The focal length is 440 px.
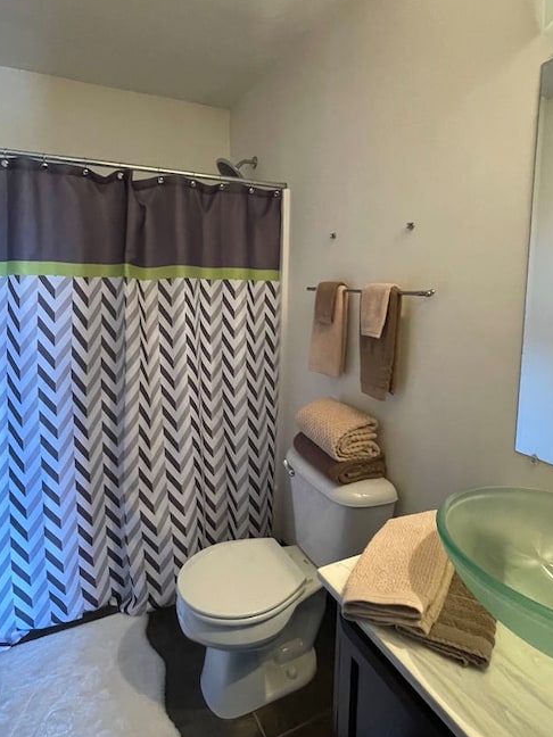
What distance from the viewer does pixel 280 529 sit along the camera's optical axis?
229 cm

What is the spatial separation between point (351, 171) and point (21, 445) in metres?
1.60

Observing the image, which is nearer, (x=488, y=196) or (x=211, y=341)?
(x=488, y=196)

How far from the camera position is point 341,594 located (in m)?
0.88

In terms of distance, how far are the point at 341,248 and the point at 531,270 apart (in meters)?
0.74

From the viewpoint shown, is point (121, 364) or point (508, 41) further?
point (121, 364)

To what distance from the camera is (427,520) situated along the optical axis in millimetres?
1044

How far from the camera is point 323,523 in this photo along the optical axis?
5.01ft

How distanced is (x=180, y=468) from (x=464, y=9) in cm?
183

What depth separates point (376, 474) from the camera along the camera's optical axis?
1.49m

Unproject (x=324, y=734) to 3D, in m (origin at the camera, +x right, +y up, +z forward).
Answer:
(0.15, -1.13, 1.51)

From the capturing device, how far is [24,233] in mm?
1535

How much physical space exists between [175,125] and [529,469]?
226cm

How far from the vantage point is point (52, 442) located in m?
1.71

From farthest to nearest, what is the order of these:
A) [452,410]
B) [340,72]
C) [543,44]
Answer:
[340,72], [452,410], [543,44]

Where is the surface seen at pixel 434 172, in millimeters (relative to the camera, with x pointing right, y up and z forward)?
(451, 564, 1211)

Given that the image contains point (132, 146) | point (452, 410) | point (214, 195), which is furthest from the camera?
point (132, 146)

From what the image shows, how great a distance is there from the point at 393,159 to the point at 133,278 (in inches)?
41.4

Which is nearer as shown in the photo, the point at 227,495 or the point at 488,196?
the point at 488,196

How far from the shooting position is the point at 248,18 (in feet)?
4.98

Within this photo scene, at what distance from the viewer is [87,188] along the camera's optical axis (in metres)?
1.60

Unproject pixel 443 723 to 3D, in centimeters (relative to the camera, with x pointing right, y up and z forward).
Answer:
(25, -53, 73)

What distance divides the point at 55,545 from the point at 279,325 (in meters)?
1.29
